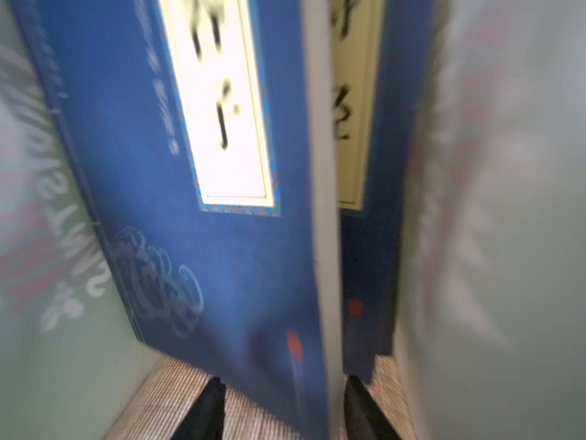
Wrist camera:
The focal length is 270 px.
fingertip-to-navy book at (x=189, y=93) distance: 10 cm
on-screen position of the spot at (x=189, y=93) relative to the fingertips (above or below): above
